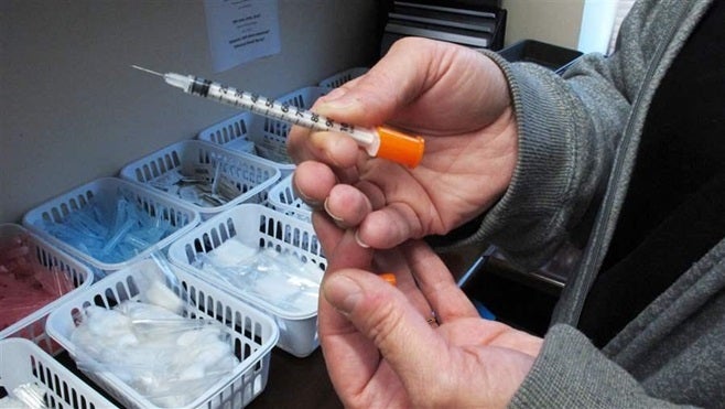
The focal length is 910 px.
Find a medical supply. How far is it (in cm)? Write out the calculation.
Location: (304, 118)
Edge pixels: (132, 65), (421, 153)
Apparent size = √((421 − 132)² + (153 − 65)²) = 302 px
True size ≈ 12.0 cm
Depth = focal length × true size ÷ apparent size = 910 × 12.0 ÷ 302 = 36.2 cm
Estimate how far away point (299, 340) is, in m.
0.454
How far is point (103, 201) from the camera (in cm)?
53.7
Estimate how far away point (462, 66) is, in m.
0.385
